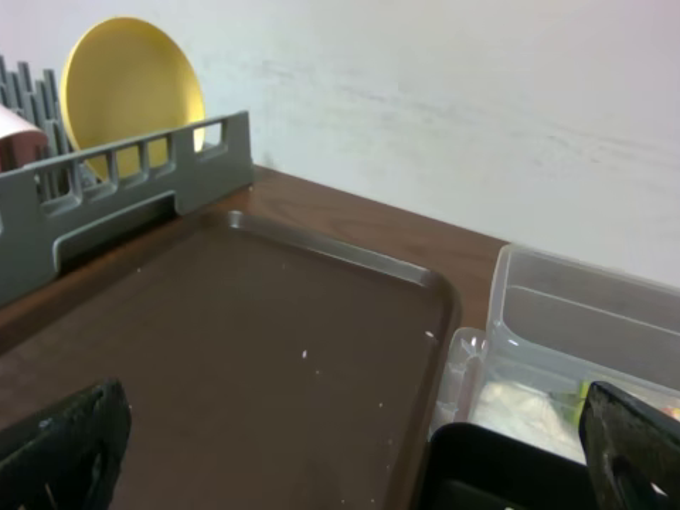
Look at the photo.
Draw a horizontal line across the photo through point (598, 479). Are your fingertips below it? no
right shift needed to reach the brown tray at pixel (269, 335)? no
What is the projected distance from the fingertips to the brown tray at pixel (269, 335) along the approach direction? about 0.241m
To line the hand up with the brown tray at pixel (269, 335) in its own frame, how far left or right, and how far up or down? left by 0.066m; down by 0.145m
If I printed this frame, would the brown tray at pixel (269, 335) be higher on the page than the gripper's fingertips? yes
